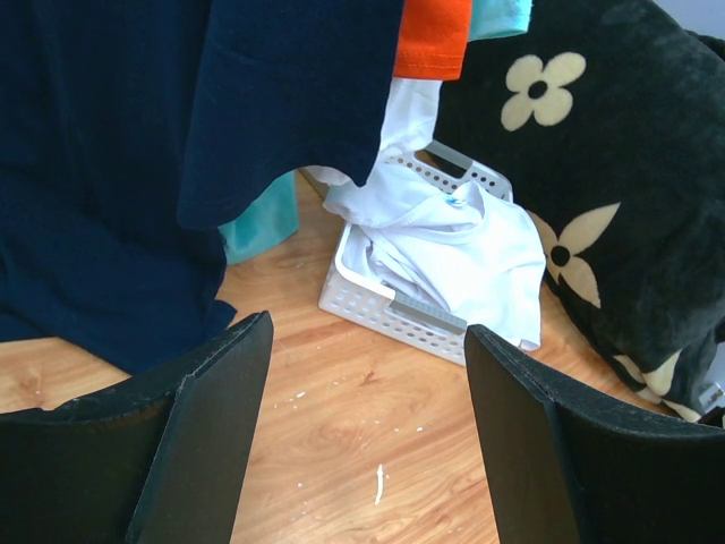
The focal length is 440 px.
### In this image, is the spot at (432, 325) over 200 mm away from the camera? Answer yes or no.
Yes.

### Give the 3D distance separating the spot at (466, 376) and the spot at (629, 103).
375 mm.

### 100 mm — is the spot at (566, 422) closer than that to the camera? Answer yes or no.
Yes.

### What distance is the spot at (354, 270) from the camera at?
465 mm.

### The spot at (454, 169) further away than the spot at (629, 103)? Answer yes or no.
Yes.

